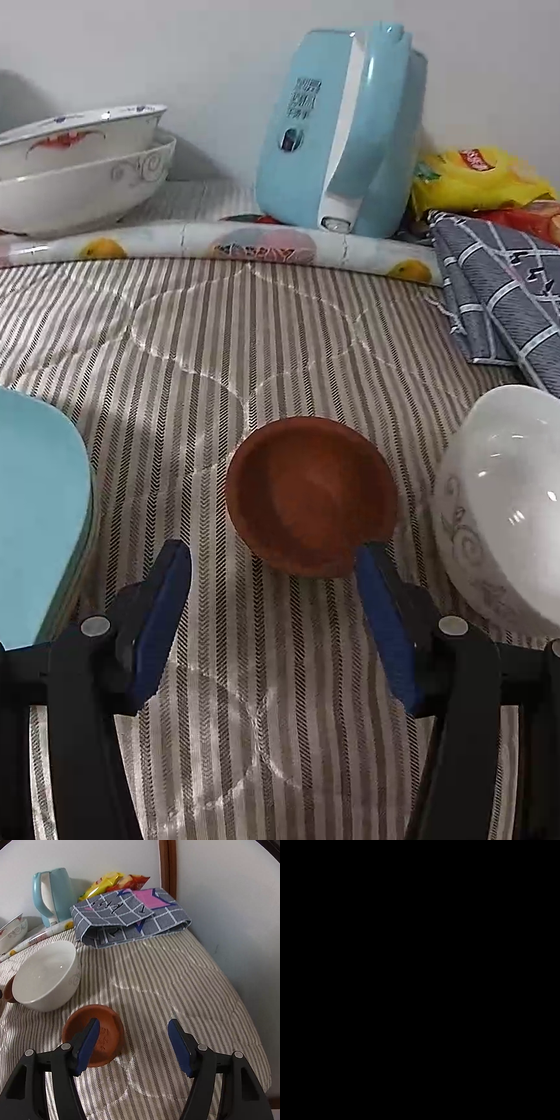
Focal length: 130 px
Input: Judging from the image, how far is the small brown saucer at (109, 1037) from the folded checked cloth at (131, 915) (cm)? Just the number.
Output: 25.6
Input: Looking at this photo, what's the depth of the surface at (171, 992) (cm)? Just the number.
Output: 18.8
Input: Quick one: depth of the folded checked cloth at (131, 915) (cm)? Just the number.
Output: 27.8
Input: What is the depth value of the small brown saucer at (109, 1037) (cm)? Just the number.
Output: 13.7
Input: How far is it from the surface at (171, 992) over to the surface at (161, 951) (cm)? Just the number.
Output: 9.4
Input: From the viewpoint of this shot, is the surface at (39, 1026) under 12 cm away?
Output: No
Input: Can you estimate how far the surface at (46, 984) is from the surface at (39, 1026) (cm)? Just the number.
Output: 7.4
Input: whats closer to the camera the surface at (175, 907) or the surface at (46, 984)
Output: surface at (46, 984)
